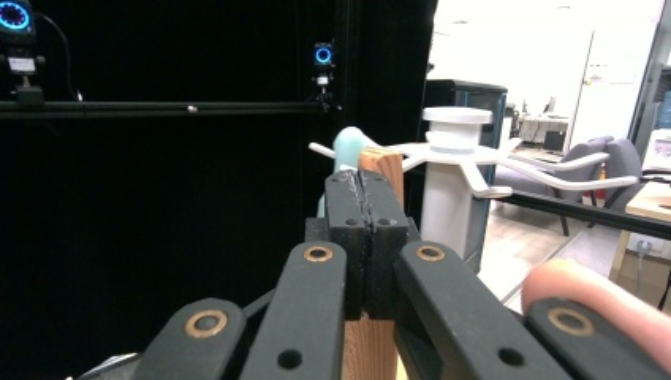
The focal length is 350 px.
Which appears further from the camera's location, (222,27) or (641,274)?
(641,274)

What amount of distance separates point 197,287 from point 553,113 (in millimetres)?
4104

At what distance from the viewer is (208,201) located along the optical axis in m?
1.184

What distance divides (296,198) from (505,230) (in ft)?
7.270

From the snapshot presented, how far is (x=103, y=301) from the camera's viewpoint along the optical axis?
1.057 m

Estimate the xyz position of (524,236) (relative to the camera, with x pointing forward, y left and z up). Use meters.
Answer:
(2.777, -1.543, -0.382)

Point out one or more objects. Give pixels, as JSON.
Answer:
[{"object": "handle", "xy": [383, 168]}]

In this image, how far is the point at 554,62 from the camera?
3727 mm

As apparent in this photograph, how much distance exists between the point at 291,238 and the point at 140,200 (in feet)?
2.036

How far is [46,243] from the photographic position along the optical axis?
928 mm

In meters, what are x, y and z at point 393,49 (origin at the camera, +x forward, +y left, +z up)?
(1.294, -0.222, 0.527)

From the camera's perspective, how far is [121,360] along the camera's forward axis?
3.675 feet

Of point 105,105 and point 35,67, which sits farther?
point 105,105

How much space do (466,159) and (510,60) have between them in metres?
4.599

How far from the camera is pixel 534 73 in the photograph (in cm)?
386.2

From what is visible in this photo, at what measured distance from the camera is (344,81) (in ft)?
4.486

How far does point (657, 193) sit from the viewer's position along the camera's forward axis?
4.231 ft

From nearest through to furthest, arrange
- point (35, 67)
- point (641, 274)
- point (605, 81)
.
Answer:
point (35, 67), point (641, 274), point (605, 81)
